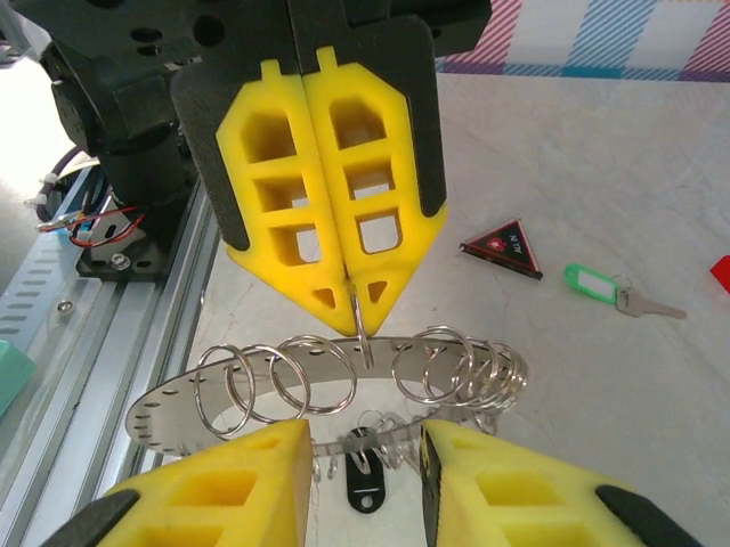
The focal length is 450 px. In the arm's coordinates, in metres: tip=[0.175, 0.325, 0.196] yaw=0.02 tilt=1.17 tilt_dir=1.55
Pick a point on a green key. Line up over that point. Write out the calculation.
Green key: at (591, 278)
Going straight down, the gripper lands: below the picture
Offset right in the picture ≈ 0.196 m
Offset up in the picture ≈ 0.195 m
Picture right, in the arm's axes = (cos(yaw), sin(yaw)) = (cos(0.02), sin(0.02)) = (1.000, 0.020)
Picture up, in the arm's axes = (-sin(yaw), cos(yaw)) = (-0.020, 1.000)
Move = offset right × picture right + offset up × picture up = 0.196 × (1.000, 0.020) + 0.195 × (-0.020, 1.000) = (0.192, 0.199) m
New position = tip + move = (0.175, 0.325) + (0.192, 0.199) = (0.367, 0.524) m
Distance to move = √(0.192² + 0.199²) = 0.277 m
Already lined up (within 0.02 m)? 0.277 ≥ 0.02, so no
